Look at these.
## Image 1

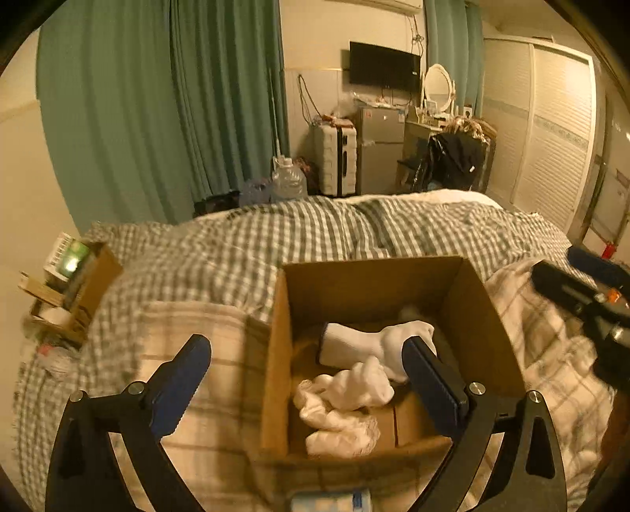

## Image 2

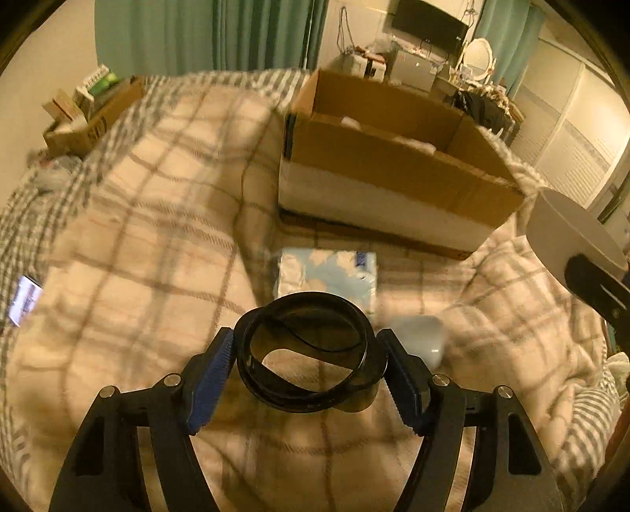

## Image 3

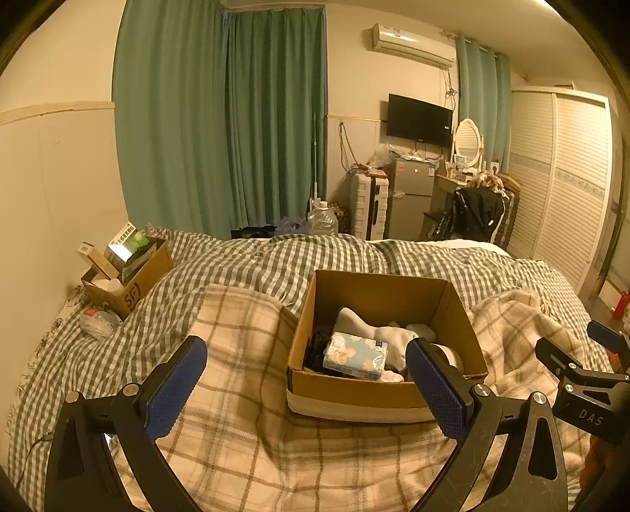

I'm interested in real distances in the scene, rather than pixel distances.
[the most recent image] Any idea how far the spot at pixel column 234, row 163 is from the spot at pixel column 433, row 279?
2.16 m.
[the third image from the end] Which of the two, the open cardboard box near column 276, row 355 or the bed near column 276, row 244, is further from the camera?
The bed.
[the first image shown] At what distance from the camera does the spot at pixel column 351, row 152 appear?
1.69 m.
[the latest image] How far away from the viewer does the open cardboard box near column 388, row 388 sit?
0.19 m.
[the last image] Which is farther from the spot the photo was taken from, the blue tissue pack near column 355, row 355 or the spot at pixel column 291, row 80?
The spot at pixel column 291, row 80.
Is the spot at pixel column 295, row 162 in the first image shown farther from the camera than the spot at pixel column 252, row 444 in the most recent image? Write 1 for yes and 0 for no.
1
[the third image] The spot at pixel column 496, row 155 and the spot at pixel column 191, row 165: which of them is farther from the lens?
The spot at pixel column 496, row 155.
